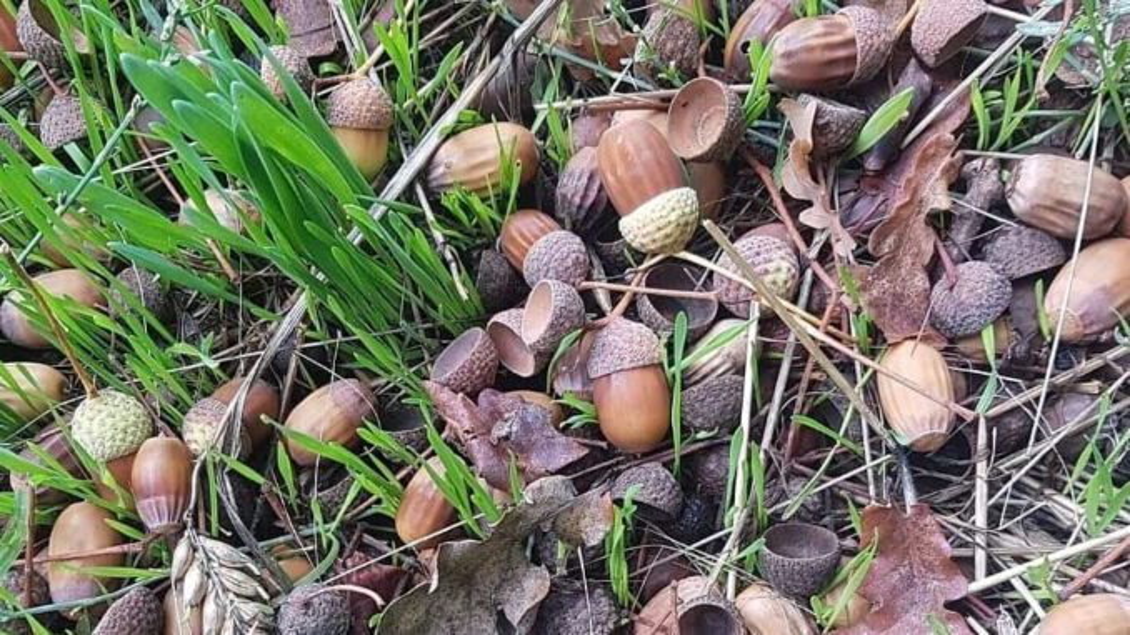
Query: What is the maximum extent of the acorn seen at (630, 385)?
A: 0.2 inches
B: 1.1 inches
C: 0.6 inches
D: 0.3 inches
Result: B
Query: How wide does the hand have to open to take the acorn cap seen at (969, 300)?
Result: 0.7 inches
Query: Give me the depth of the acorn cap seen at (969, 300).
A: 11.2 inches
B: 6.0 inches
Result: A
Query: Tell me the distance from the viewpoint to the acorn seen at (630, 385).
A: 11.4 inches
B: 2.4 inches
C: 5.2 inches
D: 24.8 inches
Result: A
